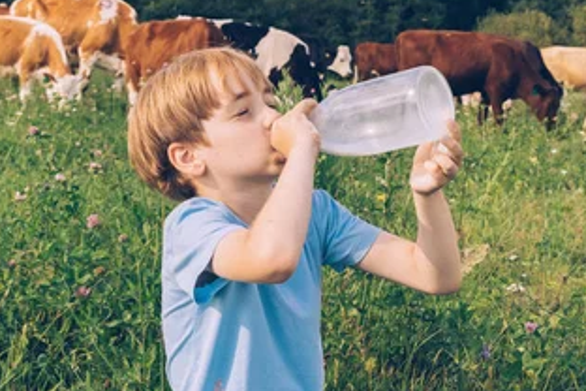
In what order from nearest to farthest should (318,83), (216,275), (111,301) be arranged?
(216,275), (111,301), (318,83)

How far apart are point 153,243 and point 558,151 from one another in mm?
5385

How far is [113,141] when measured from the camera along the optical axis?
7.70m

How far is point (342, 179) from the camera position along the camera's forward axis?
177 inches

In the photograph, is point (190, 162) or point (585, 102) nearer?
point (190, 162)

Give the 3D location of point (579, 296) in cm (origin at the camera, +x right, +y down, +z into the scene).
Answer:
(108, 38, 415)

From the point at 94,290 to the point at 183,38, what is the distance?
10401 millimetres

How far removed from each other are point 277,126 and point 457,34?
10912 mm

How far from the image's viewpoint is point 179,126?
7.78 ft

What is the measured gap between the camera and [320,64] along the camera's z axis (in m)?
14.5

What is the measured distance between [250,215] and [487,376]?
116 centimetres

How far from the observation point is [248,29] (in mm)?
14489

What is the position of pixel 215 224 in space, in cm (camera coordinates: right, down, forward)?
(-16, 6, 226)

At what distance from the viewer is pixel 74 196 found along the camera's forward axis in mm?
3692

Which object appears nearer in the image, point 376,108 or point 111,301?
point 376,108

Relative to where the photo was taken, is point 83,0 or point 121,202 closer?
point 121,202

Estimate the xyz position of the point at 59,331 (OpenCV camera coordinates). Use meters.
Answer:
(-0.70, 0.41, 3.24)

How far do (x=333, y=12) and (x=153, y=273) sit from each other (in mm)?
38750

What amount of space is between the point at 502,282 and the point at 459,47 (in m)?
8.48

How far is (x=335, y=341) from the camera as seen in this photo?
330 cm

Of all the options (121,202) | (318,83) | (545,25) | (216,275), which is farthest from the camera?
(545,25)

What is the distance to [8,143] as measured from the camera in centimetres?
645

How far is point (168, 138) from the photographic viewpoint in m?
2.41
